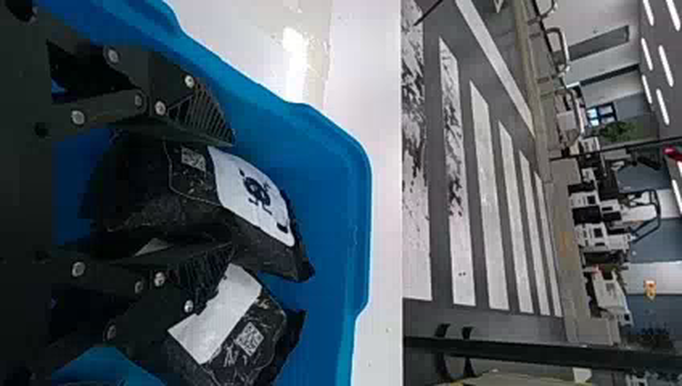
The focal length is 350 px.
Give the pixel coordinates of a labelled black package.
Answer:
(258, 193)

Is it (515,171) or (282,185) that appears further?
(515,171)

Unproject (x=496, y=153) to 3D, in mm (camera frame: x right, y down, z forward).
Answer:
(1661, -420, 3847)

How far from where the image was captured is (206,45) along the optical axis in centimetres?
26.6

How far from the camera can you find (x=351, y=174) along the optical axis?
0.866ft

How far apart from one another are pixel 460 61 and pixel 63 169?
12.341 feet

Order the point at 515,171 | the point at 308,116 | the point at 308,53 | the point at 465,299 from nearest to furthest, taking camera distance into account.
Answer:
the point at 308,116
the point at 308,53
the point at 465,299
the point at 515,171

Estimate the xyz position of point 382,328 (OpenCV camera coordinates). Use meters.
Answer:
(0.039, 0.147, 0.372)

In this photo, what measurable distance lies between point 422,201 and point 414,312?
68.5cm

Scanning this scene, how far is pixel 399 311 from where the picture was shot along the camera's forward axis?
405 mm

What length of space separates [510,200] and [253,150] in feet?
13.73

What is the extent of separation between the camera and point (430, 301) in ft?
6.76

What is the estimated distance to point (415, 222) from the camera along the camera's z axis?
2.10 m

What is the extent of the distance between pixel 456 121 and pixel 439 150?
579mm

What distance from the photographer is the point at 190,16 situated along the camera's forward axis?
0.26 m

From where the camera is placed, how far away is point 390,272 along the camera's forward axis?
1.323 ft

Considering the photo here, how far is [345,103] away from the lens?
39.9cm

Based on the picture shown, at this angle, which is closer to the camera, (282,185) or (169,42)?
(169,42)
